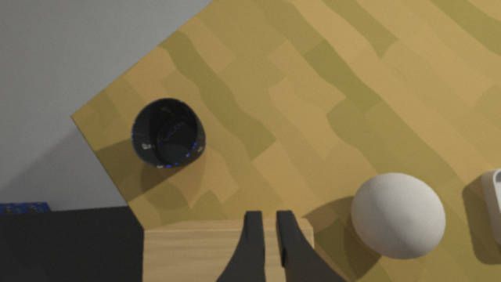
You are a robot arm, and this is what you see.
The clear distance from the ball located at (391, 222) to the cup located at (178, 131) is 0.139 m.
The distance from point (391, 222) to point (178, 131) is 0.212 m.
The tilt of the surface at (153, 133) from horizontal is 79 deg.
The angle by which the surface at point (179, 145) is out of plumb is 90 deg.
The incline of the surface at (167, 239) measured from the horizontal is 0 deg.
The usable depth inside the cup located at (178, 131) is 0.049 m.
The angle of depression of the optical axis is 77 deg.
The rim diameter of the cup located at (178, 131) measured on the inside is 0.060 m.
